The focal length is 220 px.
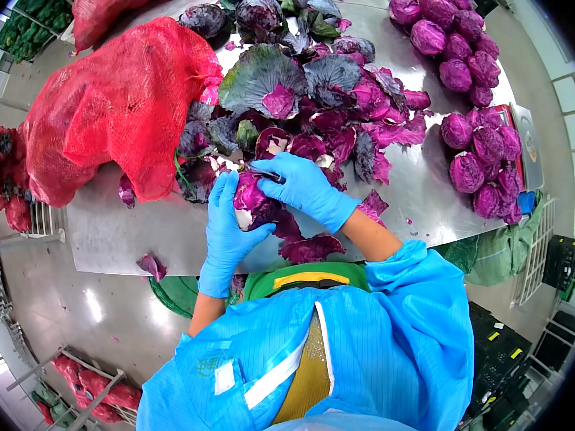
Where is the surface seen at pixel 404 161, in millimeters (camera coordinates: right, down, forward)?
(282, -128, 467)

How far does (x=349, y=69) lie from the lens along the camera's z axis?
36.5cm

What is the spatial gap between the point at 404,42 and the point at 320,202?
0.602 metres

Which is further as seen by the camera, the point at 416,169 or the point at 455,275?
the point at 416,169

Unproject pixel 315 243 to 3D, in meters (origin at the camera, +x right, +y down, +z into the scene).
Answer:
(0.060, 0.059, 0.465)

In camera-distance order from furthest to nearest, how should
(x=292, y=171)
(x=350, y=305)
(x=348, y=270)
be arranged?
(x=348, y=270) → (x=292, y=171) → (x=350, y=305)

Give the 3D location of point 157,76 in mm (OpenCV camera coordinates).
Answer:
(-238, -259, 297)

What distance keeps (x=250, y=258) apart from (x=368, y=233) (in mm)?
407

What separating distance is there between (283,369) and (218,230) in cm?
24.1

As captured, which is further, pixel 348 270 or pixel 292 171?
pixel 348 270

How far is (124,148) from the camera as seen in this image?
0.847ft

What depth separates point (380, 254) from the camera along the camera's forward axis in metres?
0.318

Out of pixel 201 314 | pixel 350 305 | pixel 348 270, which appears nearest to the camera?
pixel 350 305

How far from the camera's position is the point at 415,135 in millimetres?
435

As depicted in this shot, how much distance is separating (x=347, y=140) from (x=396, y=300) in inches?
12.57

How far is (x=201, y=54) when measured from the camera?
1.263 ft

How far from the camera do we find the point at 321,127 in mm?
426

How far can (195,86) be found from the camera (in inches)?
16.37

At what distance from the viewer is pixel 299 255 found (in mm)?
465

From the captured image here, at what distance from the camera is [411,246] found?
297 mm

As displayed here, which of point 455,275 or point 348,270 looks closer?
point 455,275

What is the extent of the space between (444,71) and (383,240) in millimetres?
528

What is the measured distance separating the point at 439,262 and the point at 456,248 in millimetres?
849
